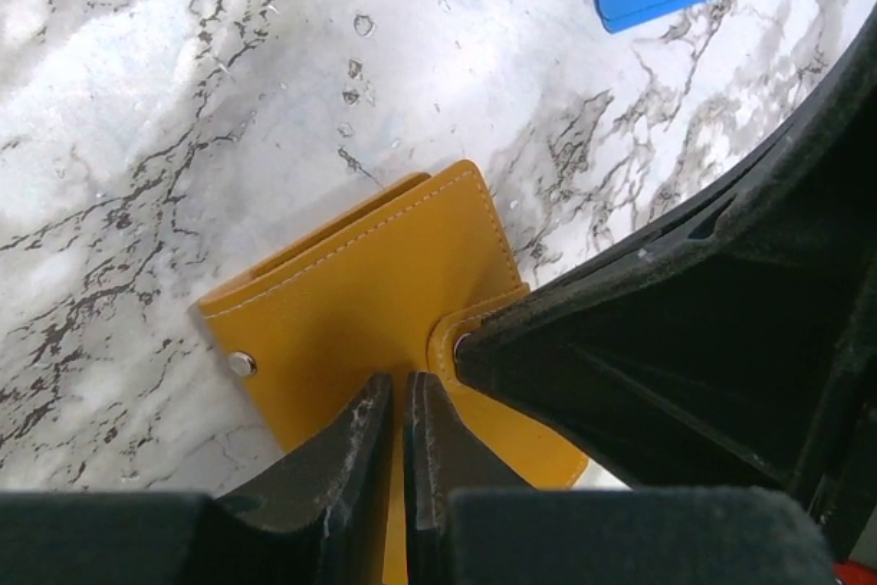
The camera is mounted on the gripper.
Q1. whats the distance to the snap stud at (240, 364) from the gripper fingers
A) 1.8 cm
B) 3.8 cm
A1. B)

